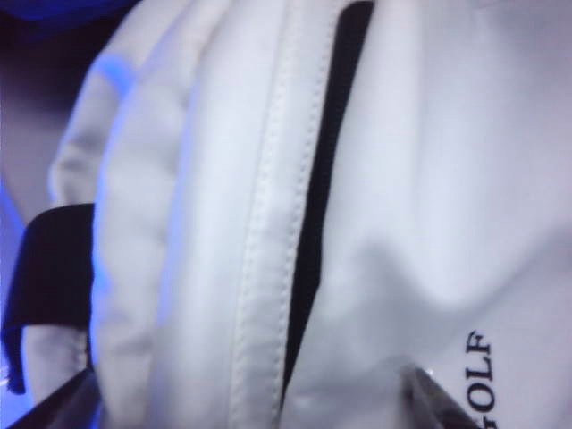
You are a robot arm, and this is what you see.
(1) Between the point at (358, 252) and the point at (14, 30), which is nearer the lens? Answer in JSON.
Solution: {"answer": "point at (358, 252)"}
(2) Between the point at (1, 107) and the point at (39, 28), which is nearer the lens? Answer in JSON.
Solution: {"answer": "point at (1, 107)"}
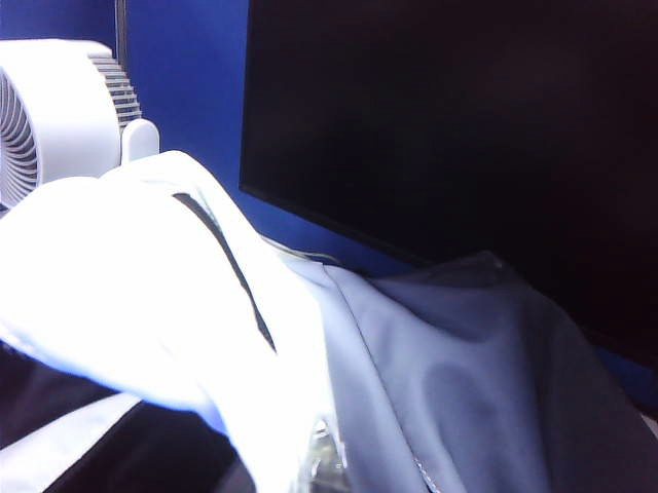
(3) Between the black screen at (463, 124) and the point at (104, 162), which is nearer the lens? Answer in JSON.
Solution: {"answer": "black screen at (463, 124)"}
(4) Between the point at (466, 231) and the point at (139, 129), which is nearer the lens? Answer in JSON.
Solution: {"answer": "point at (466, 231)"}
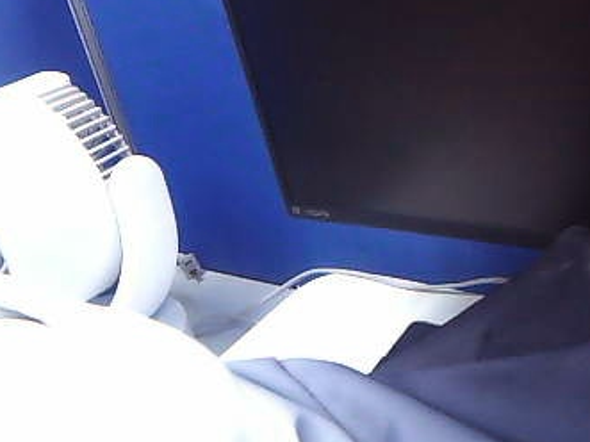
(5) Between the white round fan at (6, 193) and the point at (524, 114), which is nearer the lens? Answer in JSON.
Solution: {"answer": "point at (524, 114)"}
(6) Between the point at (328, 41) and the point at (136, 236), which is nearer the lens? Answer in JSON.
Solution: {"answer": "point at (328, 41)"}
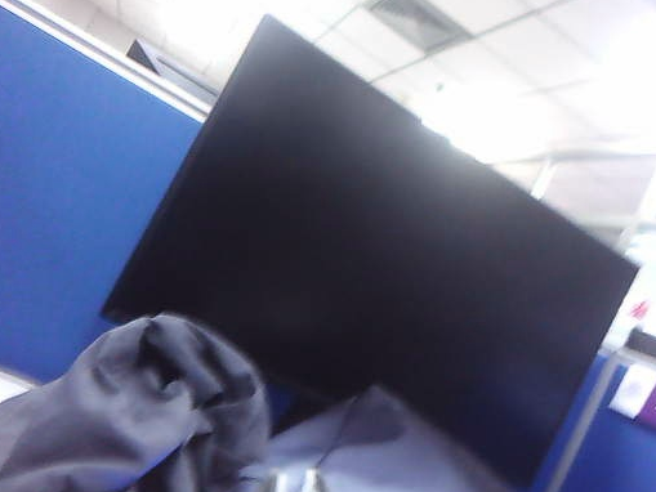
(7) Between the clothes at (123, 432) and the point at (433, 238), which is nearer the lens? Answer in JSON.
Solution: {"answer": "clothes at (123, 432)"}
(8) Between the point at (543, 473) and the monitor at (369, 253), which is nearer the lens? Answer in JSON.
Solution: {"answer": "monitor at (369, 253)"}
